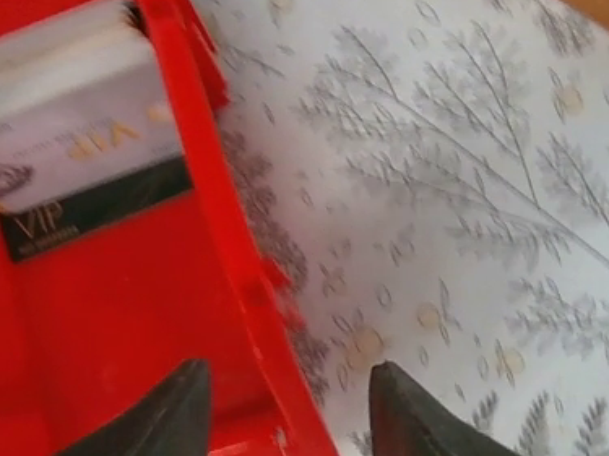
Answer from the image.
> If you measured straight from the spot at pixel x=416, y=265 to the spot at pixel x=21, y=284 with a ruler, what would you get (millimeters)? No need to be exact.
The distance is about 154 millimeters.
> What's the depth of the spot at pixel x=416, y=265 in this frame (millimeters)? No need to be exact.
262 millimeters, roughly.
> Camera-to-spot at pixel x=526, y=179 range (millimeters)? No need to be exact.
Maybe 264 millimeters.
> Measure how far the spot at pixel x=275, y=62 and the spot at pixel x=33, y=12 are from each other. Use millimeters. No need to be exact.
93 millimeters or so.
> Please report the distance between the lens and the spot at pixel x=275, y=62. Use millimeters. No need to be exact.
That's 284 millimeters.
> Range to the spot at pixel x=21, y=284 (millimeters)? No need to be exact.
Roughly 275 millimeters.
> Looking at this photo, what's the depth of the spot at pixel x=570, y=99 (millimeters)? No need to be exact.
268 millimeters from the camera.
> How much distance separates the camera from the spot at pixel x=320, y=333 (millimeters)? No need to be exact.
Looks like 261 millimeters.
